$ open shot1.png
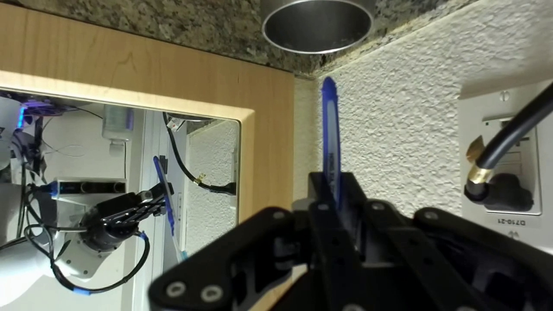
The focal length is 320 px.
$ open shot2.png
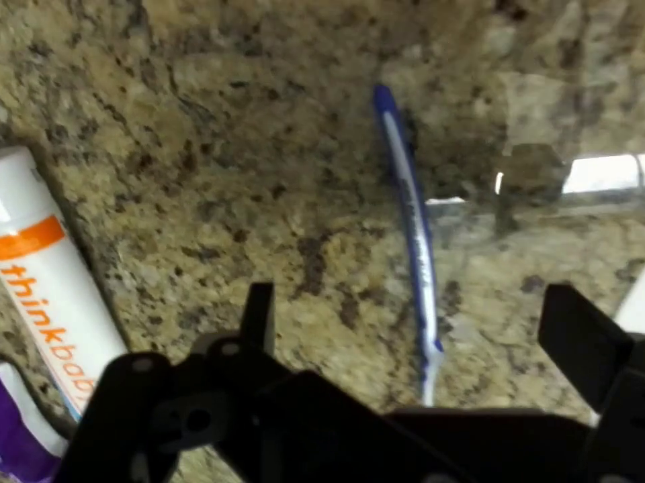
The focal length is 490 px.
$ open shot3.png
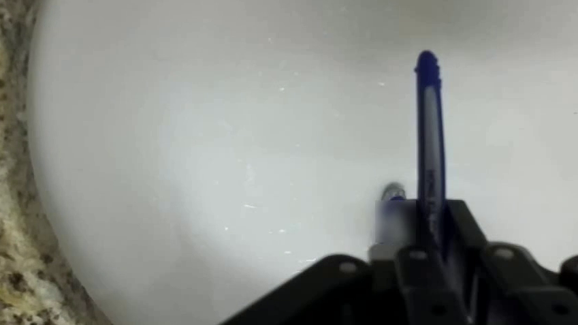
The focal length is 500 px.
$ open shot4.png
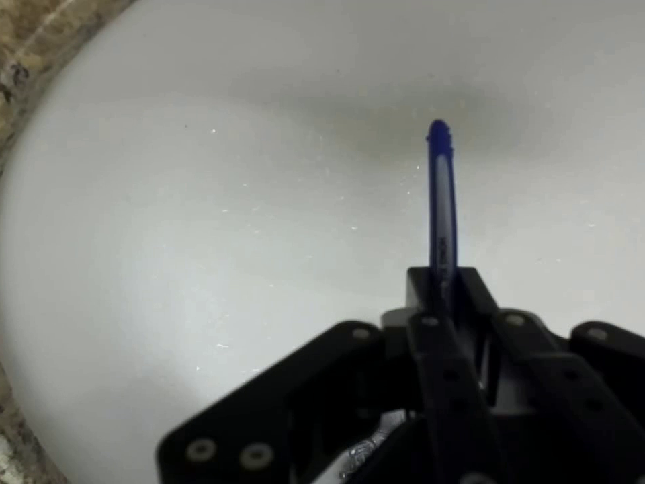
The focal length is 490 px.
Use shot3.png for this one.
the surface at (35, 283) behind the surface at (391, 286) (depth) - 10.8 cm
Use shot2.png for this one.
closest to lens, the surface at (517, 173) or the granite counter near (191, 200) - the surface at (517, 173)
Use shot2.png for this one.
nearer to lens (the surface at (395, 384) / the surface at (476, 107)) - the surface at (476, 107)
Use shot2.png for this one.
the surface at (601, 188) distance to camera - 18.8 cm
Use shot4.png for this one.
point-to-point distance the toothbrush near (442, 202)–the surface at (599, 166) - 9.8 cm
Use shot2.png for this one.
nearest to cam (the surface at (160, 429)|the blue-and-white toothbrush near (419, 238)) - the surface at (160, 429)
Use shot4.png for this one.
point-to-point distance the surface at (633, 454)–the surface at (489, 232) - 15.0 cm
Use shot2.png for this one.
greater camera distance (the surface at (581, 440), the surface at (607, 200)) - the surface at (607, 200)
